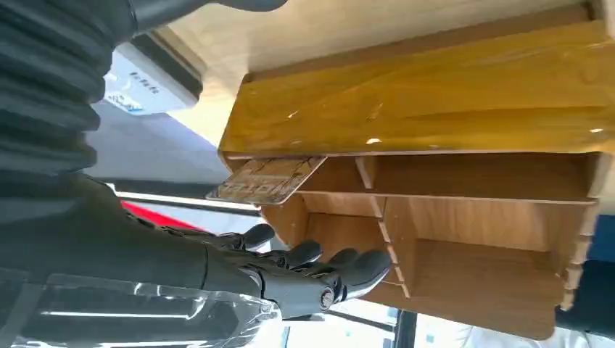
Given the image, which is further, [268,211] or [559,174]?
[268,211]

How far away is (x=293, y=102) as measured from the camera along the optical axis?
195mm

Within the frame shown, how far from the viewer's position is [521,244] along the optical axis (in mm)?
229

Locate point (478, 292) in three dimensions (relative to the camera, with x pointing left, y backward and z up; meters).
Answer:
(-0.128, -0.233, -0.087)

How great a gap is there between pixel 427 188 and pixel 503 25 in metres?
0.086

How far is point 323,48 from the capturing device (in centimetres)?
19.6

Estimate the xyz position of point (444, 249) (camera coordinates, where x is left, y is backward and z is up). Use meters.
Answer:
(-0.112, -0.257, -0.060)

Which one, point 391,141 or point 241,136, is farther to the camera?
point 241,136

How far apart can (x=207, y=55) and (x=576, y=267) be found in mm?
257

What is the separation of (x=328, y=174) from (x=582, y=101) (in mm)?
124

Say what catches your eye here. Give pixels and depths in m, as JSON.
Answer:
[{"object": "small patterned card", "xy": [267, 179], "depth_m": 0.168}, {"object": "box", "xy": [435, 145], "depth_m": 0.139}]

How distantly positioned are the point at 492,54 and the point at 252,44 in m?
0.140

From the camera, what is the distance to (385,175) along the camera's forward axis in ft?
0.584

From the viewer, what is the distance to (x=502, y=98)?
130 mm

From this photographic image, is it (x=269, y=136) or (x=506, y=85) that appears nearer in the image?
(x=506, y=85)

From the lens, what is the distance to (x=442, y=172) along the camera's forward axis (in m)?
0.163

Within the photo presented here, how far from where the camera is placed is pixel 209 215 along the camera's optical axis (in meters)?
3.667

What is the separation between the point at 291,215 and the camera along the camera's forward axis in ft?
0.922
